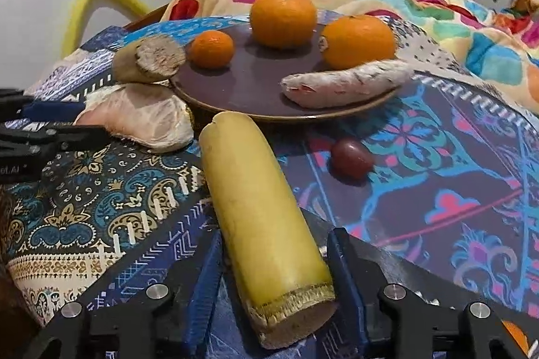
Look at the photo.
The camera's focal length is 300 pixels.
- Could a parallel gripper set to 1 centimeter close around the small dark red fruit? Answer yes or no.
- No.
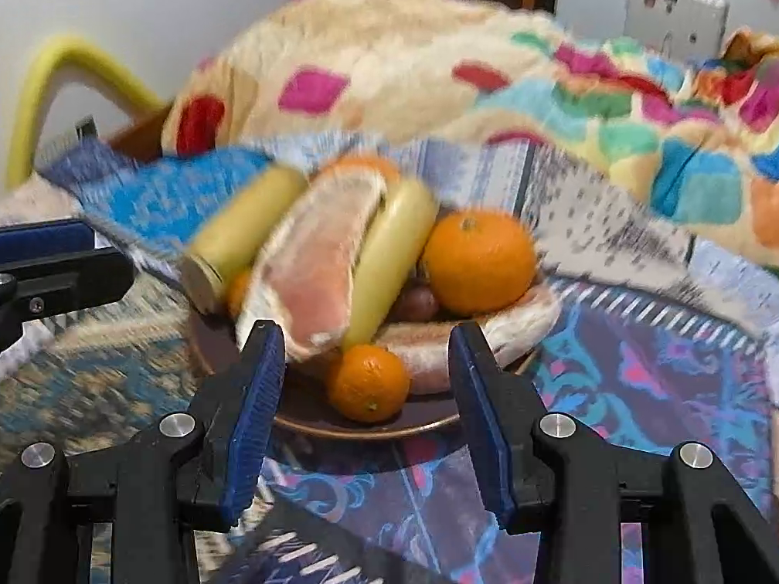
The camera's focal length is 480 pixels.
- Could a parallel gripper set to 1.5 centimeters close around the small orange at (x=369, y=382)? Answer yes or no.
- No.
